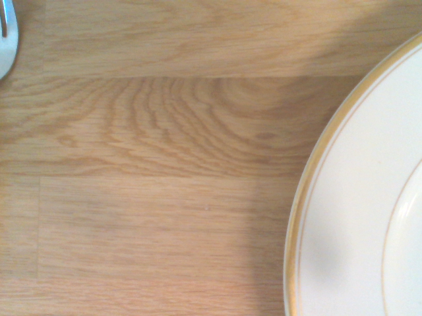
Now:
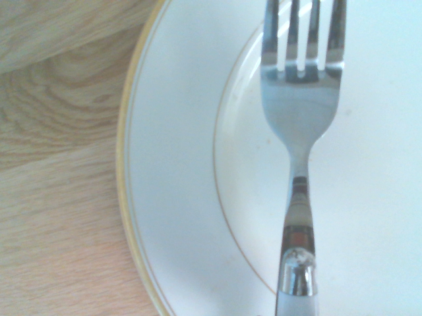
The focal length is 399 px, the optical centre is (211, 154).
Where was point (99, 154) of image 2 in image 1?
[247, 189]
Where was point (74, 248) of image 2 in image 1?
[194, 278]
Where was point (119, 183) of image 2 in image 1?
[290, 233]
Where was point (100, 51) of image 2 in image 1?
[276, 88]
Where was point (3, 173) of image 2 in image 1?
[137, 180]
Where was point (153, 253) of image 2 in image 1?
[310, 314]
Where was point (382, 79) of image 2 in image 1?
out of view
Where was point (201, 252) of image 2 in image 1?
out of view
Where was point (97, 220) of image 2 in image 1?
[227, 256]
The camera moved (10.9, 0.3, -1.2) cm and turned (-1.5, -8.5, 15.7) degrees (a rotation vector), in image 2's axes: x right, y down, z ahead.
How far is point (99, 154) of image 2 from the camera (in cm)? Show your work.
In image 1: (247, 189)
Lens distortion: small
Without the rotation = (247, 189) rotated by (1.5, 8.5, -15.7) degrees = (314, 160)
Disparity in x = 314 − 99 = 215 px
Pixels from centre = 314 − 211 = 103 px
Depth = (focal length × move right − pixels from centre × move ahead) / disparity = (399 × 10.9 − 103 × (-1.2)) / 215 = (4349.1 − (-123.6)) / 215 = 4472.7 / 215 = 20.8 cm
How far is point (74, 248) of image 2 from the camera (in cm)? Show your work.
In image 1: (194, 278)
Lens distortion: small
Without the rotation = (194, 278) rotated by (1.5, 8.5, -15.7) degrees = (286, 260)
Disparity in x = 286 − 74 = 212 px
Pixels from centre = 286 − 211 = 75 px
Depth = (focal length × move right − pixels from centre × move ahead) / disparity = (399 × 10.9 − 75 × (-1.2)) / 212 = (4349.1 − (-90)) / 212 = 4439.1 / 212 = 20.9 cm
